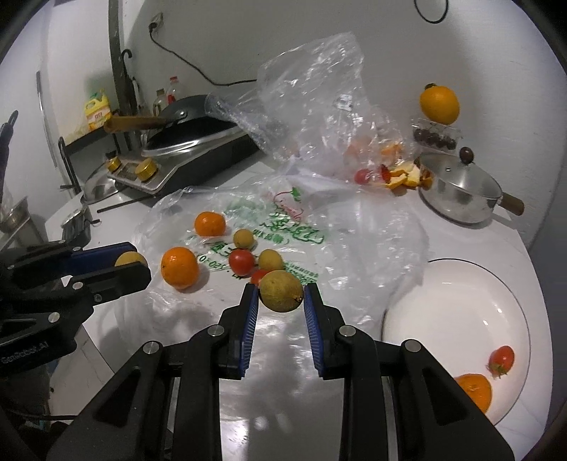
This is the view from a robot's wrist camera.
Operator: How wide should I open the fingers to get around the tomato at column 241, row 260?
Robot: 2.8 cm
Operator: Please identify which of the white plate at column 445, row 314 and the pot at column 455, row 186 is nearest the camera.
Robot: the white plate
